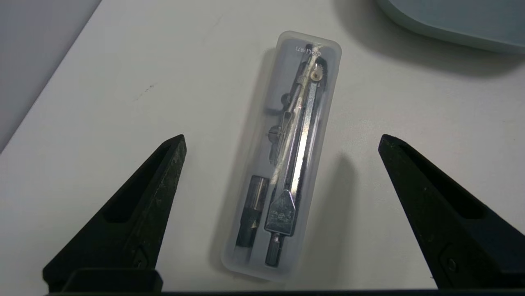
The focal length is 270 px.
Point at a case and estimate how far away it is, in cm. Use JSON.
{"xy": [263, 246], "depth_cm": 13.2}
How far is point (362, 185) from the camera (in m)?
0.152
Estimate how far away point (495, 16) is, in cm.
16.9
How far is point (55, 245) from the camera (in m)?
0.146
